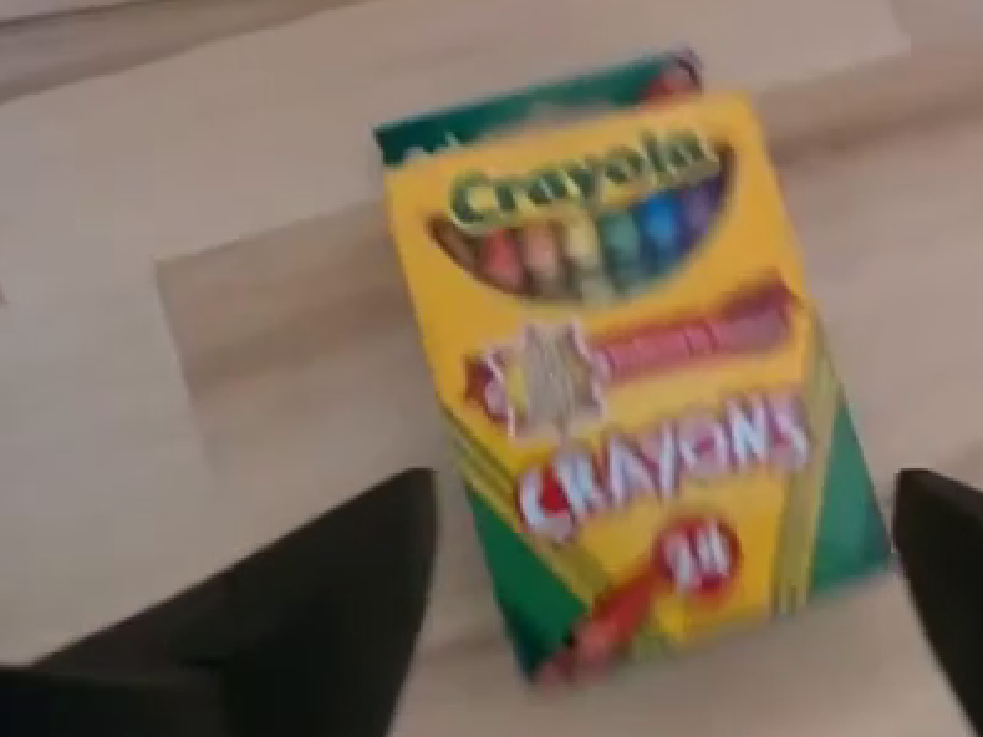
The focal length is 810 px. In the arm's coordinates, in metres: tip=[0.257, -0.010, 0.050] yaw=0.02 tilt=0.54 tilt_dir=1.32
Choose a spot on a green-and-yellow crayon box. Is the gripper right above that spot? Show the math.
Green-and-yellow crayon box: at (673, 491)
Going straight down, the gripper lands at: (630, 510)
Offset right in the image ≈ 0.008 m
Offset up in the image ≈ 0.003 m
Image right, in the arm's axes = (cos(yaw), sin(yaw)) = (cos(0.02), sin(0.02)) = (1.000, 0.020)
Image up, in the arm's axes = (-sin(yaw), cos(yaw)) = (-0.020, 1.000)
Move = offset right × image right + offset up × image up = 0.008 × (1.000, 0.020) + 0.003 × (-0.020, 1.000) = (0.008, 0.003) m
Target = tip + move = (0.257, -0.010) + (0.008, 0.003) = (0.265, -0.007) m
Distance to move = √(0.008² + 0.003²) = 0.009 m
Lined up (within 0.02 m)? 0.009 < 0.02, so yes
